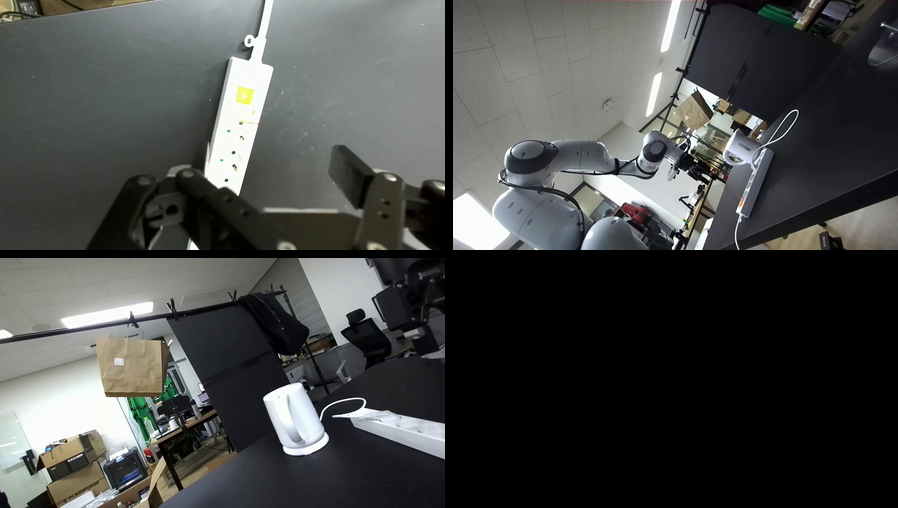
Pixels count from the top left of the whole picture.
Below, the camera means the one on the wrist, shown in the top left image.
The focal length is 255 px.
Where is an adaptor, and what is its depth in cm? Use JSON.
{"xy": [240, 146], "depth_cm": 33.7}
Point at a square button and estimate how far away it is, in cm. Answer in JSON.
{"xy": [245, 95], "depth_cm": 31.0}
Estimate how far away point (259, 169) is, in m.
0.388
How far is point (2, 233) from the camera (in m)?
0.372
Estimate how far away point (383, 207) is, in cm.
9.0
